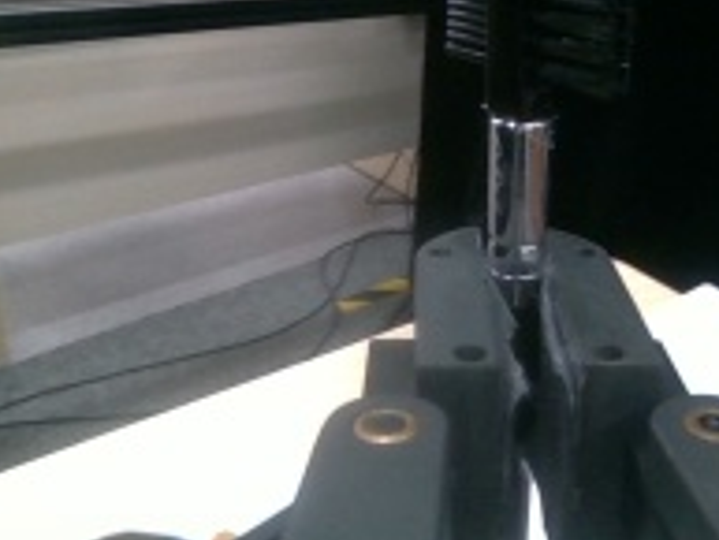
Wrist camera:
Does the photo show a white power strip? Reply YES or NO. NO
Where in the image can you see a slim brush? (523, 199)
